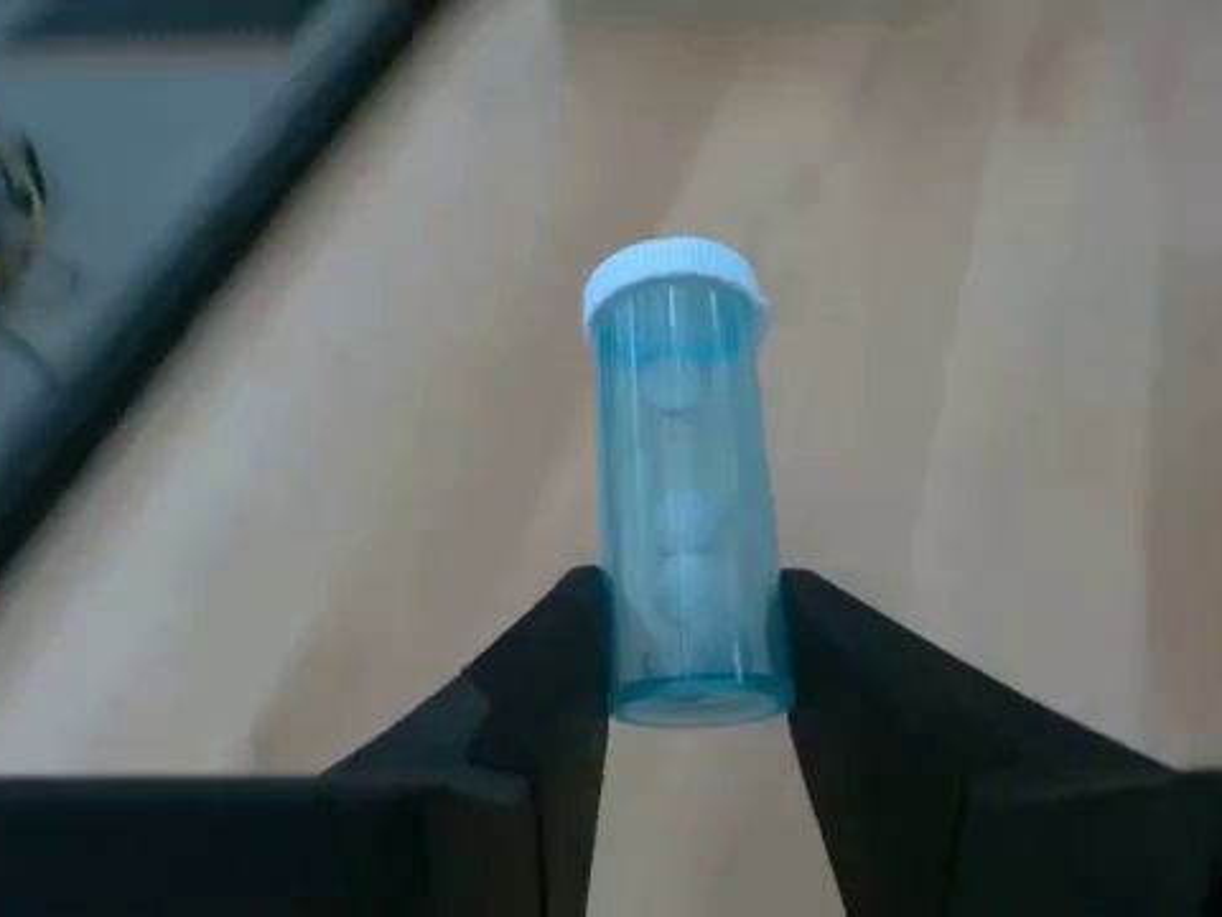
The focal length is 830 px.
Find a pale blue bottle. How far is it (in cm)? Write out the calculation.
Pixel: (683, 485)
Opposite edges: (599, 487), (767, 476)
Apparent size = sqrt((767 - 599)^2 + (487 - 476)^2) = 168 px
Real size ≈ 2.1 cm
Depth = focal length * real size / apparent size = 830 * 2.1 / 168 = 10.4 cm
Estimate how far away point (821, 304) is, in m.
0.240
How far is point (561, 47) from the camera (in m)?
0.362
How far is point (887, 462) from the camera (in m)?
0.205
